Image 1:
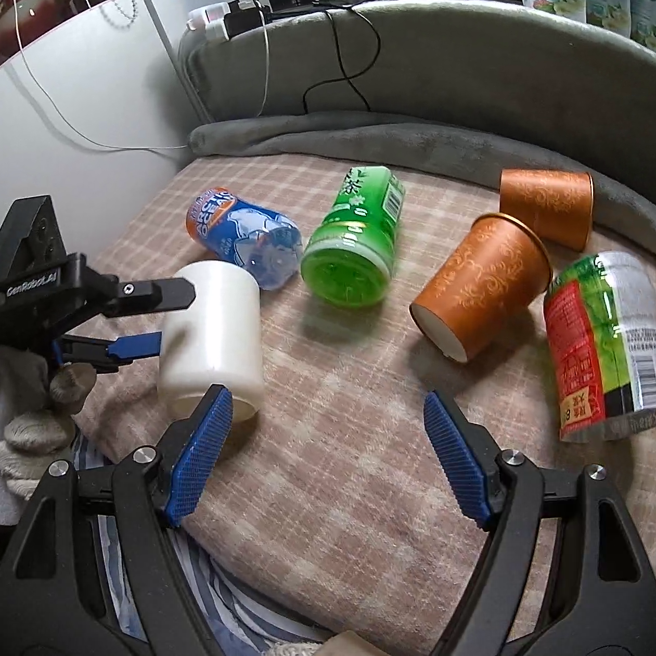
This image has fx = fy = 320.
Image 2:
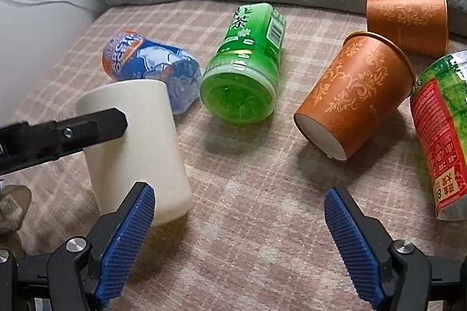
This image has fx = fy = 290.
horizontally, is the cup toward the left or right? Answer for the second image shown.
left

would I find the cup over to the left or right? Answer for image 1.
right

